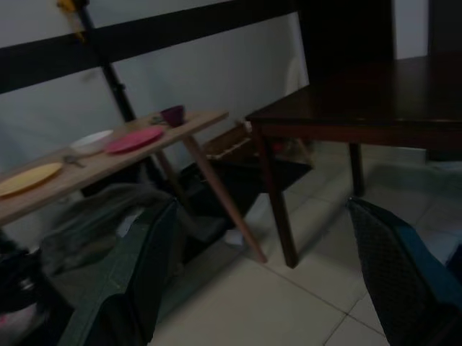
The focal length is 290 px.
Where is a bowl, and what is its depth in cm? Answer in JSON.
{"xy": [94, 143], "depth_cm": 96.3}
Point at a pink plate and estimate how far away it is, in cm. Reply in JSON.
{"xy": [143, 137], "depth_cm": 97.6}
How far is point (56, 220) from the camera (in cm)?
110.5
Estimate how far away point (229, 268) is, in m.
1.20
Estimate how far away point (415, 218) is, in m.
1.17
